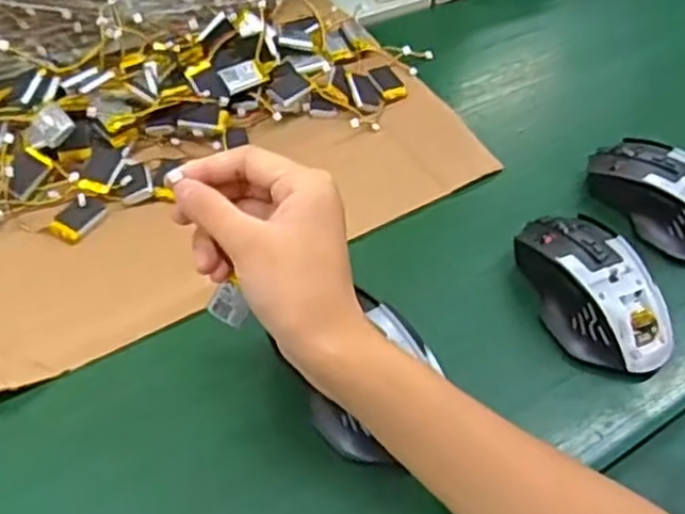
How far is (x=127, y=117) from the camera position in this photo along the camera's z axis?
20.63 inches

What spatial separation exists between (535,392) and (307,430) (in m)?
0.148

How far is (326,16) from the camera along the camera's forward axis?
646 millimetres

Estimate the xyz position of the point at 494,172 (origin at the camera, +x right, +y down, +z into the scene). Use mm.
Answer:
(109, -61, 557)

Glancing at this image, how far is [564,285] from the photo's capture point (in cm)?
46.3

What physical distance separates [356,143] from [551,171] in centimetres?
15.4

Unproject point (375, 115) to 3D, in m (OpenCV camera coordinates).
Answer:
(0.025, -0.106, 0.587)

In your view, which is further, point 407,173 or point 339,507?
point 407,173

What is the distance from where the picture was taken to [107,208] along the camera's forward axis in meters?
0.501

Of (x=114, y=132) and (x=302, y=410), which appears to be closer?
(x=302, y=410)

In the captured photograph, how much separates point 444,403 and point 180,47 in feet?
1.209

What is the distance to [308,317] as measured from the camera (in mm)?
345

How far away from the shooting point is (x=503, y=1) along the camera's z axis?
35.38 inches

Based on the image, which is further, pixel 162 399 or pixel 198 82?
pixel 198 82

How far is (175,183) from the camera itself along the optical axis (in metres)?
0.381

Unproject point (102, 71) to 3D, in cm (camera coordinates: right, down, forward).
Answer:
(-16.3, -12.6, 54.3)

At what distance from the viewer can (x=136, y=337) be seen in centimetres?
45.0

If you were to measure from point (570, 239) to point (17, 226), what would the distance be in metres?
0.339

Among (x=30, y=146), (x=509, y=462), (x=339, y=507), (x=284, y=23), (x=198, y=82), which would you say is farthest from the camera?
(x=284, y=23)

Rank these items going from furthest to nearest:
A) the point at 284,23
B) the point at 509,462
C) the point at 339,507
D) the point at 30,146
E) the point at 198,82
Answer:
1. the point at 284,23
2. the point at 198,82
3. the point at 30,146
4. the point at 339,507
5. the point at 509,462

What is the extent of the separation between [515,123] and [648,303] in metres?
0.200

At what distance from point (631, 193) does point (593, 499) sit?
0.269 m

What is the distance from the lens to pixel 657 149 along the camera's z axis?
54.8cm
